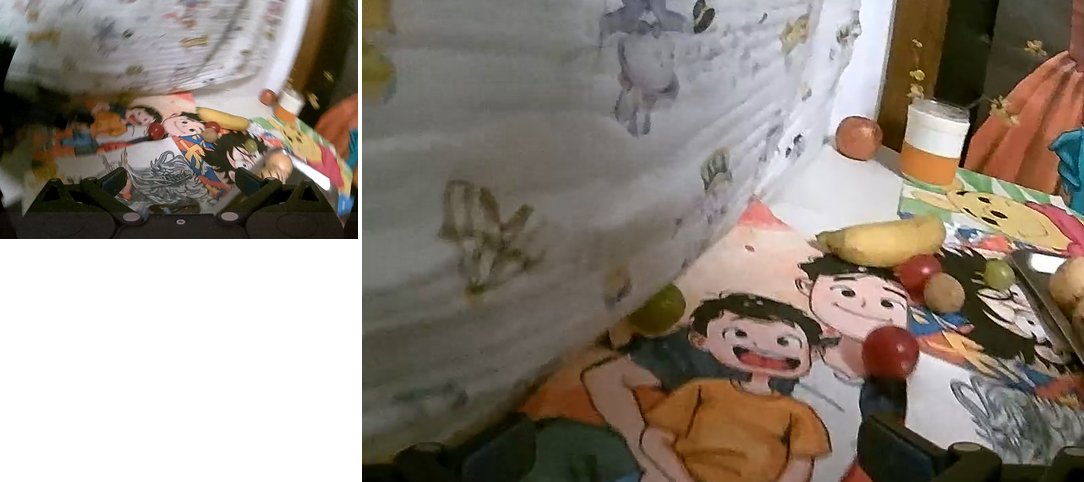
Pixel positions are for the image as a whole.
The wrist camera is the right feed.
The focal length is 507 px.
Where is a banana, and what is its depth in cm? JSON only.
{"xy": [886, 240], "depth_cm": 35.4}
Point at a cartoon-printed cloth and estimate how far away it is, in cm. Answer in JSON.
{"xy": [740, 436], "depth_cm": 20.4}
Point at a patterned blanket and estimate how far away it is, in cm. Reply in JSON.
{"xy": [454, 129], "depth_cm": 9.9}
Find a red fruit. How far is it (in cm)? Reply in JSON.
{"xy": [890, 353], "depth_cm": 23.8}
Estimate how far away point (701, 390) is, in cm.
22.6
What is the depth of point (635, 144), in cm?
16.3
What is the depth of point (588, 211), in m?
0.151
